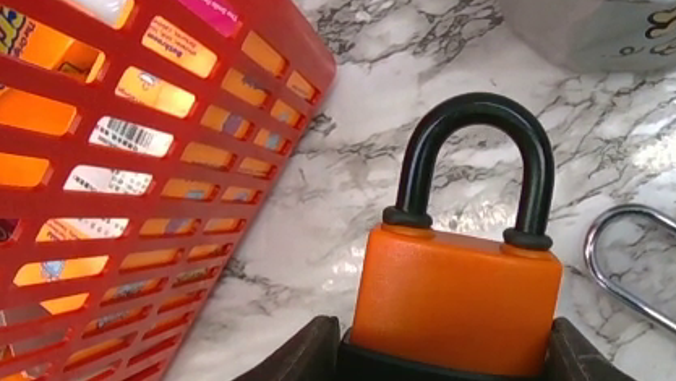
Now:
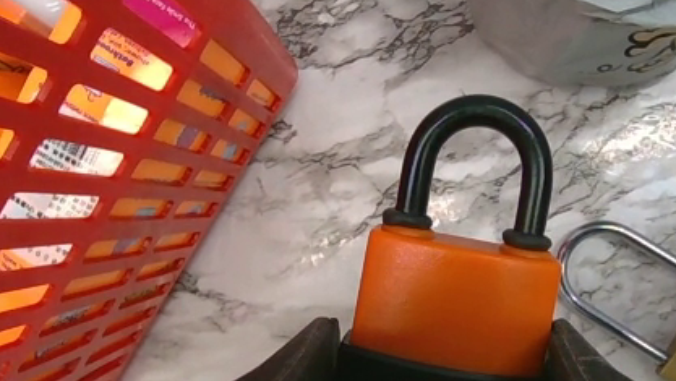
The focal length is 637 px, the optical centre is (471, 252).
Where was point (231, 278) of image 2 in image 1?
[275, 263]
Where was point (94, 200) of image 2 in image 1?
[148, 178]
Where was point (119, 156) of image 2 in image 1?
[169, 137]
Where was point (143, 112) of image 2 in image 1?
[191, 97]
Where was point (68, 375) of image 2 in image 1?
[127, 348]
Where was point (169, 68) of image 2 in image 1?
[213, 57]
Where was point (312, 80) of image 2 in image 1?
[349, 75]
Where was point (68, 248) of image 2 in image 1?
[125, 224]
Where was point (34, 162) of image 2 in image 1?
[94, 138]
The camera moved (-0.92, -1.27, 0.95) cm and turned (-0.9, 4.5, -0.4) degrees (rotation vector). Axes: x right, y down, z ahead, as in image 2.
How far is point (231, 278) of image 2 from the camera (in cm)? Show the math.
In image 1: (275, 263)
Lens distortion: small
Corrected for the turn = (275, 263) rotated by (0.9, -4.5, 0.4) degrees = (219, 252)
Parallax in y = 252 − 278 = -26 px
Pixels from centre = 252 − 252 = 0 px
Depth = (focal length × move down − pixels from centre × move ahead) ÷ parallax = (637 × (-1.27) − 0 × 0.95) ÷ (-26) = (-808.99 − 0) ÷ (-26) = -808.99 ÷ (-26) = 31.1 cm
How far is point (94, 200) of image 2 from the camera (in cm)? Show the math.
In image 1: (148, 178)
Lens distortion: small
Corrected for the turn = (148, 178) rotated by (0.9, -4.5, 0.4) degrees = (82, 162)
Parallax in y = 162 − 200 = -38 px
Pixels from centre = 162 − 252 = -90 px
Depth = (focal length × move down − pixels from centre × move ahead) ÷ parallax = (637 × (-1.27) − (-90) × 0.95) ÷ (-38) = (-808.99 − (-85.5)) ÷ (-38) = -723.49 ÷ (-38) = 19.0 cm
